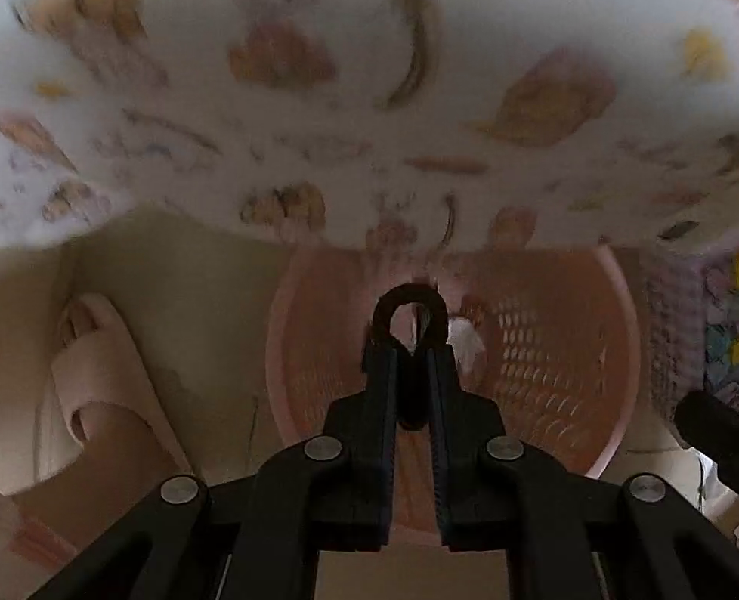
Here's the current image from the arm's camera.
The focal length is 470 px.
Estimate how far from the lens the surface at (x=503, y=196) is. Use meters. ~0.170 m
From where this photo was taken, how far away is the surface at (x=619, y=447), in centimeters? ~48.3 cm
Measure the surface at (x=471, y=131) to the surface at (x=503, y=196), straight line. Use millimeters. ~72 mm
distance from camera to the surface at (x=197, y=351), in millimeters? ~470 mm
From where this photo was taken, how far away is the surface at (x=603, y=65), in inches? ~2.9 in
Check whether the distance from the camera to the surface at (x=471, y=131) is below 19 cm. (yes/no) yes
